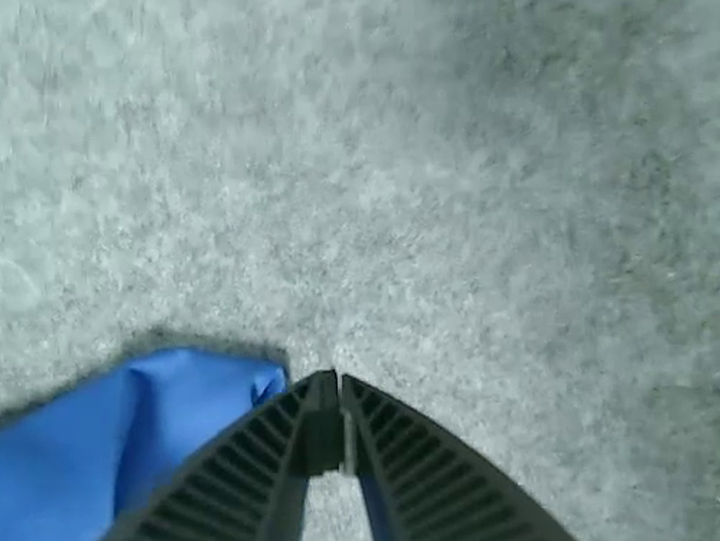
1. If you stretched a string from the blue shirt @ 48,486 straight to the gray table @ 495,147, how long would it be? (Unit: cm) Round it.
about 19 centimetres
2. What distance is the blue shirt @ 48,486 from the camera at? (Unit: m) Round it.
about 0.22 metres
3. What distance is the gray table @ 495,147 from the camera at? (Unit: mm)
about 227 millimetres
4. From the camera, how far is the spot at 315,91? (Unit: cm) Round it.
about 23 centimetres
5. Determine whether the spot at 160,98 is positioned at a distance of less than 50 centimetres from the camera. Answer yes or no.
yes
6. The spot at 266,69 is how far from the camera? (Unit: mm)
about 231 millimetres
